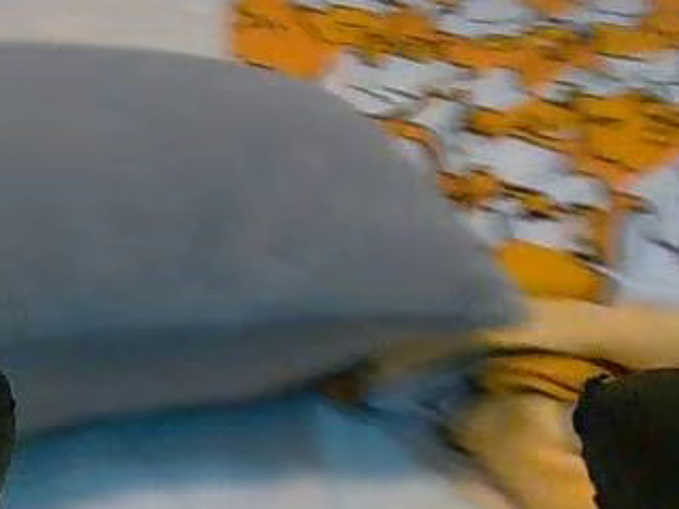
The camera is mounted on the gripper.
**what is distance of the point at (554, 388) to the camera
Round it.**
about 14 inches

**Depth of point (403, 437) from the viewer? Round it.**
about 15 inches

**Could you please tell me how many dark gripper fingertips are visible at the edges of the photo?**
Two

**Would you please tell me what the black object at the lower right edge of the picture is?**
Most likely a gripper finger

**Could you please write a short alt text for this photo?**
A blurry close-up of a smooth grey shape in front of an orange and white patterned surface.

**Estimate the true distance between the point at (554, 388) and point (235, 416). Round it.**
about 5 inches

